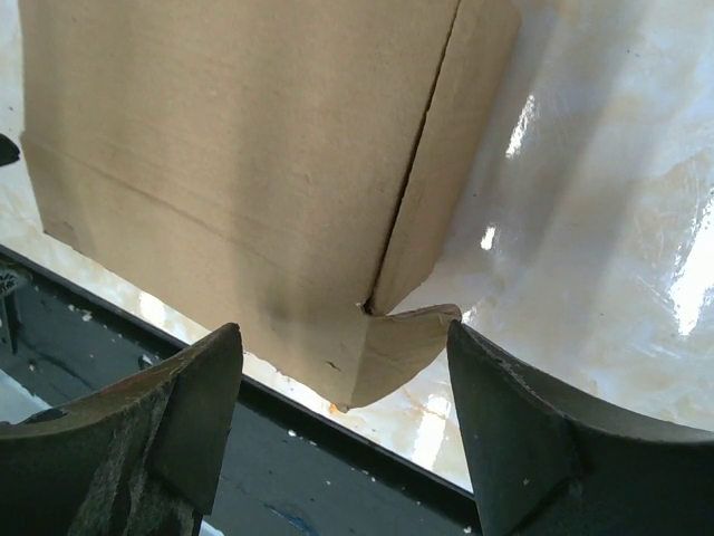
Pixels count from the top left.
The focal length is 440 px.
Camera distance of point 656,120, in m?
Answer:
~0.129m
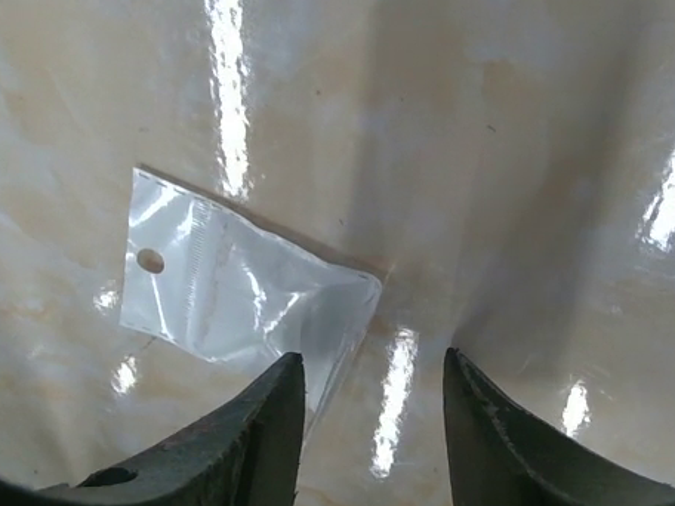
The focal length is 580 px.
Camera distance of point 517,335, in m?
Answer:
~0.137m
